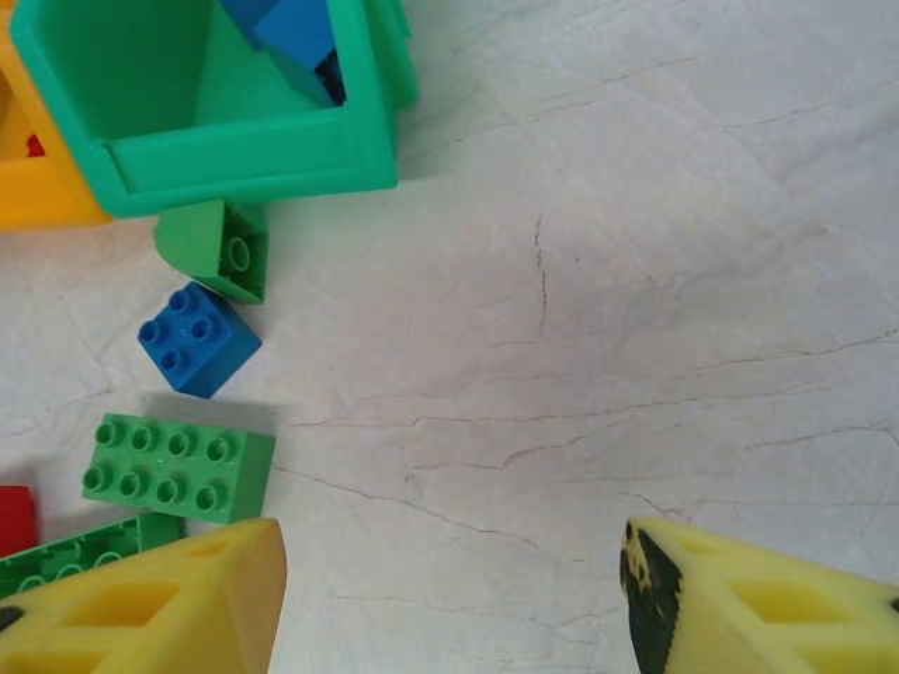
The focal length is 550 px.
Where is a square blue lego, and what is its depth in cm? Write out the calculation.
Pixel: (197, 337)
Opposite edges: (163, 308), (231, 376)
Apparent span = √((231 − 163)² + (376 − 308)²) = 96 px
Actual span ≈ 3.7 cm
Distance = focal length × actual span / apparent span = 550 × 3.7 / 96 = 21.2 cm
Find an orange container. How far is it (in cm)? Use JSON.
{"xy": [35, 183], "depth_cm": 21.8}
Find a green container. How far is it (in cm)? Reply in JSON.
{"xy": [239, 155], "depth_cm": 19.7}
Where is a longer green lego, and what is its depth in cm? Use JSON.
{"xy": [180, 466], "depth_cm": 19.3}
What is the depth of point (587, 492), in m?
0.176
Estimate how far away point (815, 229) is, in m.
0.179
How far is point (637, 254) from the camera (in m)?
0.192
